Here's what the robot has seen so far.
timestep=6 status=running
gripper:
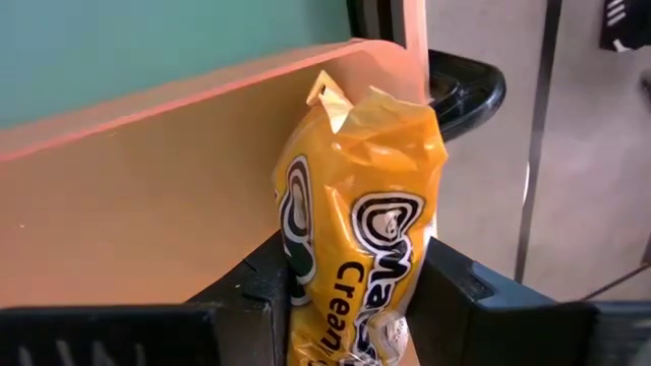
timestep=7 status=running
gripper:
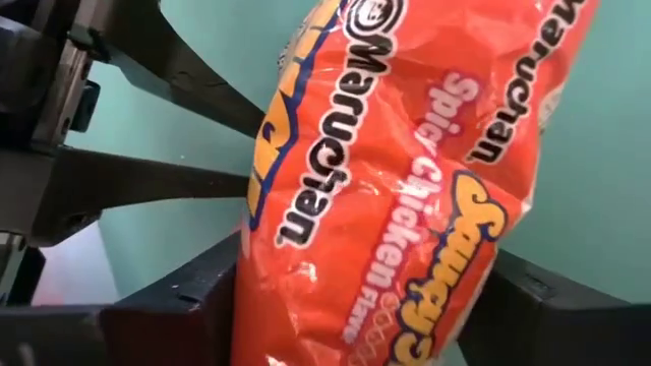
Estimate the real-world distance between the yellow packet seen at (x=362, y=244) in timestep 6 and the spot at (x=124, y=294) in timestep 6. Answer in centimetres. approximately 16.3 centimeters
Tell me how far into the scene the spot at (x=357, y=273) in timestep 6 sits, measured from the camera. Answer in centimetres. approximately 6.8 centimeters
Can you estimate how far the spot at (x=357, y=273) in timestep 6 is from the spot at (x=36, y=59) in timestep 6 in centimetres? approximately 14.8 centimeters
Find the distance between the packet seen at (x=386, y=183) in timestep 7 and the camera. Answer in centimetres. approximately 5.7 centimeters
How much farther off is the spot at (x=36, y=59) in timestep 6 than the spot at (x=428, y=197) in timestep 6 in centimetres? approximately 6.1 centimeters
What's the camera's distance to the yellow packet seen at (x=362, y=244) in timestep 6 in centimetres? approximately 6.7 centimeters
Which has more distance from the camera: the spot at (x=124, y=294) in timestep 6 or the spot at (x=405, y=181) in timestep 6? the spot at (x=124, y=294) in timestep 6
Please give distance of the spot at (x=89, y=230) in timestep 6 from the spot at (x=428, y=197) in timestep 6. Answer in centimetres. approximately 15.9 centimeters
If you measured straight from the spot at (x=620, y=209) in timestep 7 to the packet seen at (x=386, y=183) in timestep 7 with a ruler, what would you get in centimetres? approximately 7.9 centimeters
